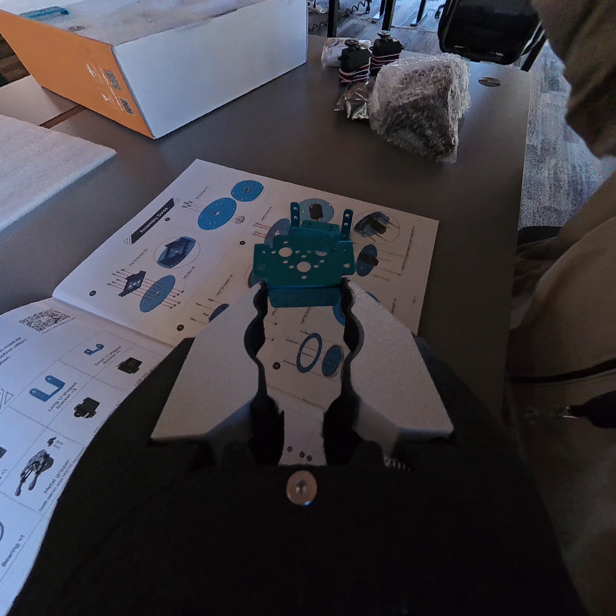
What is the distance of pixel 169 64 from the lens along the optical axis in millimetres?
299

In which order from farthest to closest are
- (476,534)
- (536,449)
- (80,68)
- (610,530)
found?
(80,68)
(536,449)
(610,530)
(476,534)

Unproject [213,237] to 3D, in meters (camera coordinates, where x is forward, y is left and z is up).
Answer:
(0.247, 0.090, 0.067)

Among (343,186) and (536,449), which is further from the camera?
(343,186)

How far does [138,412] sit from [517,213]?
35.3 cm

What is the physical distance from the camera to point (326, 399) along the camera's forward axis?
171mm

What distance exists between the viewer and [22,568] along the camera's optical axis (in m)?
0.118

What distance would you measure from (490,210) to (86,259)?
394mm

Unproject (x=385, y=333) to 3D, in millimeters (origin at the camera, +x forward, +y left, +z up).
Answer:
(96, -29, -9)

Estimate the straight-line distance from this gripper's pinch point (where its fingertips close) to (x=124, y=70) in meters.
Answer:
0.323

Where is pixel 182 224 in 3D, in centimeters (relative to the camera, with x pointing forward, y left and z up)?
(25.5, 12.4, 8.2)

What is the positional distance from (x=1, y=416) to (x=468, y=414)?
23.2 centimetres

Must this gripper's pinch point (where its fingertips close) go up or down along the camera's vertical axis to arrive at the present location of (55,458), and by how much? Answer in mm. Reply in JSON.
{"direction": "down", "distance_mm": 94}

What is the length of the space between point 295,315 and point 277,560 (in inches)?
6.54

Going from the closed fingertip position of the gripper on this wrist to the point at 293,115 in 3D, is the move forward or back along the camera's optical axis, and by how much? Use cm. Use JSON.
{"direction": "forward", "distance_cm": 21.4}

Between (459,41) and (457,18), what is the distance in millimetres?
105

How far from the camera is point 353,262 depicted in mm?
147

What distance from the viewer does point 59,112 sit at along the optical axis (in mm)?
364

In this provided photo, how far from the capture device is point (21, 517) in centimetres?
12.6

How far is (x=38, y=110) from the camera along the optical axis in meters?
0.367

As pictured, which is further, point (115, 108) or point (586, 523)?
point (115, 108)

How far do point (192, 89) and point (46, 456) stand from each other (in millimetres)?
408

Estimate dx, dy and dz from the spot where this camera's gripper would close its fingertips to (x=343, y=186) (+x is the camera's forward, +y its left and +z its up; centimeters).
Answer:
(13.5, -3.9, 12.1)

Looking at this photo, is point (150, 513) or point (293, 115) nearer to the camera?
point (150, 513)

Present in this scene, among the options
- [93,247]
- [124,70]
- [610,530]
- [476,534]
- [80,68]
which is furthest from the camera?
[80,68]

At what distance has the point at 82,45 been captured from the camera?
0.894ft

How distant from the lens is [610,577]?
125 mm
